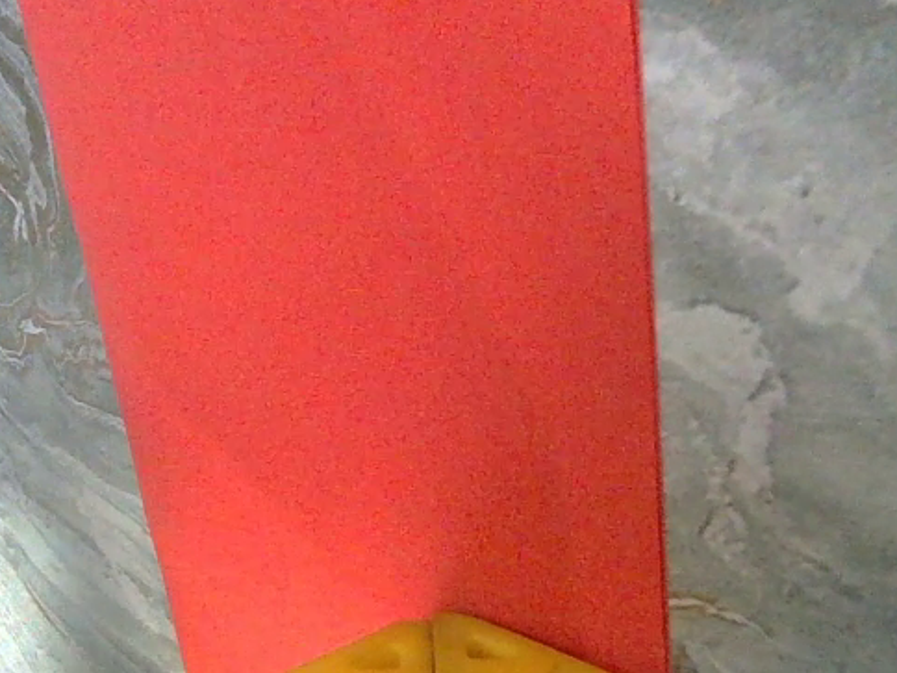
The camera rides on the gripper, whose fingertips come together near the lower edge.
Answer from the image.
Query: What's the forward offset of the red sheet near (353,156) from the fingertips along the tool axis? Answer in a sentence.
Result: For the fingertips to be even with the red sheet near (353,156), the arm must advance 1.7 centimetres.
Query: From the camera's perspective on the wrist, up or down to point at the red sheet near (353,156)? Answer in a sentence.
Result: To point right at the red sheet near (353,156), the image-frame shift for the gripper is up.
Query: In which direction and by how much should the end effector translate sideways to align with the red sheet near (353,156)? Answer in a sentence.
Result: The left-right offset of the red sheet near (353,156) with respect to the end effector is 1.0 centimetres left.
